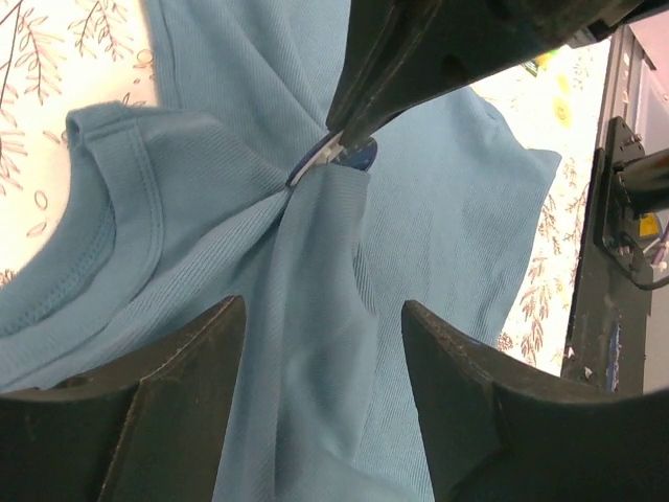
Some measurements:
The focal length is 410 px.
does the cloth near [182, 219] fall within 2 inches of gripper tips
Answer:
No
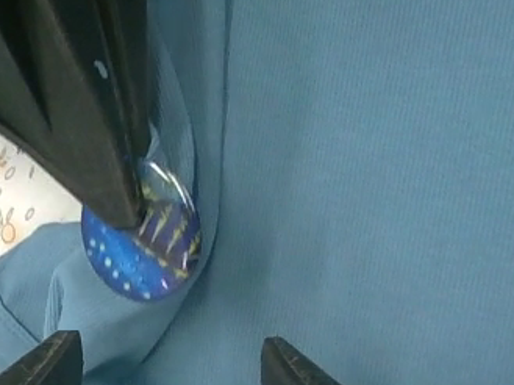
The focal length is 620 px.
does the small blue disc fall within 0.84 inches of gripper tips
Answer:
No
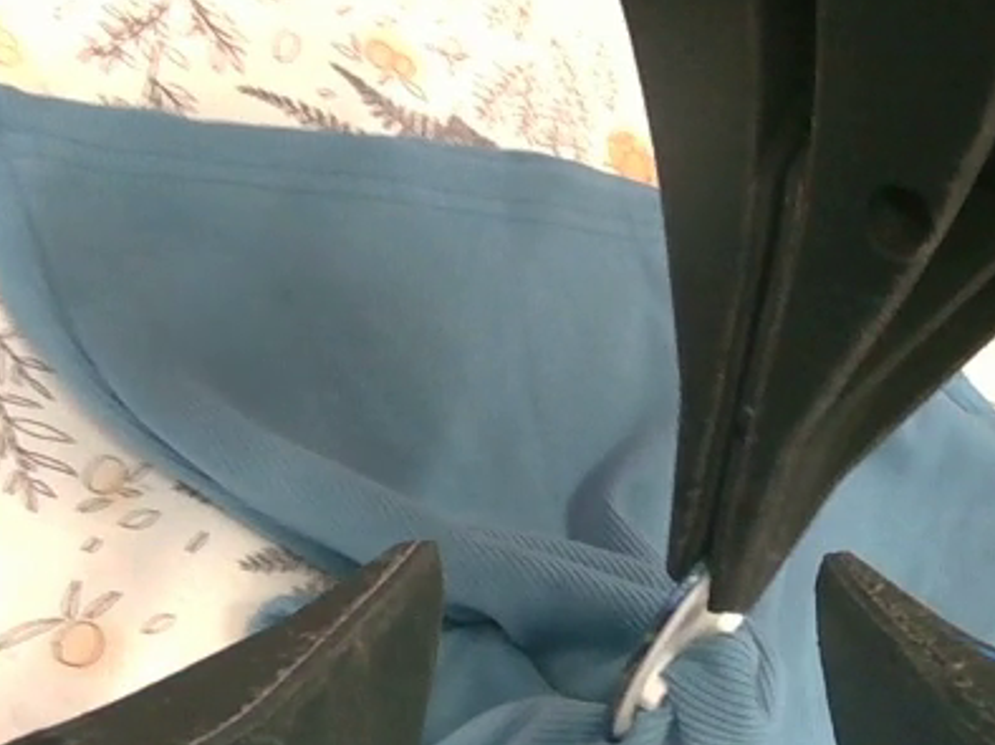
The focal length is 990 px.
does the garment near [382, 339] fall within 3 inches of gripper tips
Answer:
No
